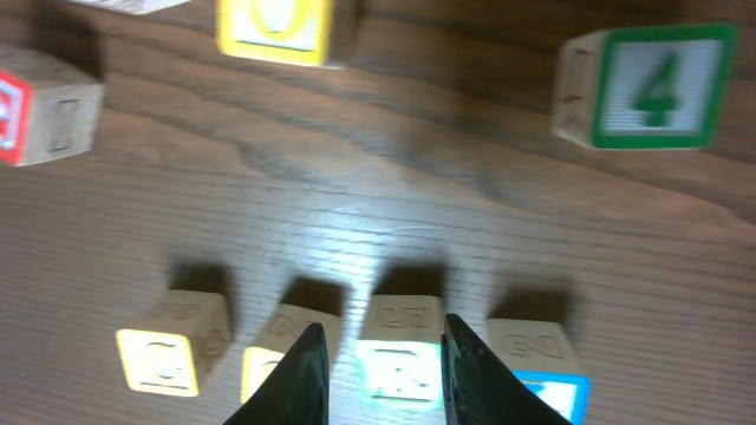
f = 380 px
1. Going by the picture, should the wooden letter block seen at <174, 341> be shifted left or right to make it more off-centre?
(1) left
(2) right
(1) left
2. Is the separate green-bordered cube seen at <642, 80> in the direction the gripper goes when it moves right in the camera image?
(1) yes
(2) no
(1) yes
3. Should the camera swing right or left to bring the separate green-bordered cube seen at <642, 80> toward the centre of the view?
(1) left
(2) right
(2) right
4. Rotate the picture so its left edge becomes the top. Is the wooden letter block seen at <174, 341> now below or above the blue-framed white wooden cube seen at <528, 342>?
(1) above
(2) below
(1) above
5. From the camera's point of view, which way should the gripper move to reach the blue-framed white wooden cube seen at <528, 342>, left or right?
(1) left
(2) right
(2) right
